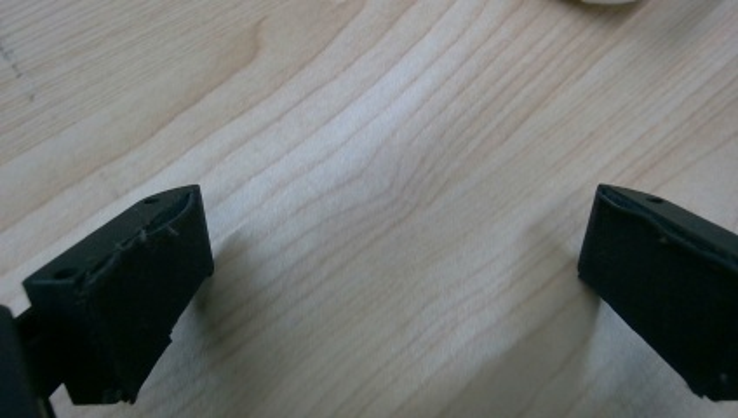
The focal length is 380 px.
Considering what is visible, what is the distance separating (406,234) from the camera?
0.10 metres

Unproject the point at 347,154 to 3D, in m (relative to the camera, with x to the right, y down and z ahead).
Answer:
(-0.006, -0.016, 0.107)

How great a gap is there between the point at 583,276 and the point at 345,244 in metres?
0.06

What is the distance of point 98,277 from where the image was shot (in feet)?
0.18

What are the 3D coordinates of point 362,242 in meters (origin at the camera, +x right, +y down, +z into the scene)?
(-0.002, 0.009, 0.097)

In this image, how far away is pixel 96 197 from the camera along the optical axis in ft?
0.33

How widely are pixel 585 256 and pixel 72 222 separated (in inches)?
5.10

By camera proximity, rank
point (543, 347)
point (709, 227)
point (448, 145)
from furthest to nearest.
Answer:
point (448, 145) > point (543, 347) > point (709, 227)

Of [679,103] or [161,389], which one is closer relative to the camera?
[161,389]

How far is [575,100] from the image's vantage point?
0.12 meters

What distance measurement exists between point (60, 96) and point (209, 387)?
99 mm

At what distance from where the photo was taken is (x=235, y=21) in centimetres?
12.7

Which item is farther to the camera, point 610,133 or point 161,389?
point 610,133

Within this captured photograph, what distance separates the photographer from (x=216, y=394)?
0.08 meters

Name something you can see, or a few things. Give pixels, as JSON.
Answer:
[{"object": "cloth", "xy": [604, 0]}]

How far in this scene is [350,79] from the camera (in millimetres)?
118

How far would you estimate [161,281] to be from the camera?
0.219 feet

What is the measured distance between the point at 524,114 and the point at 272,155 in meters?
0.08
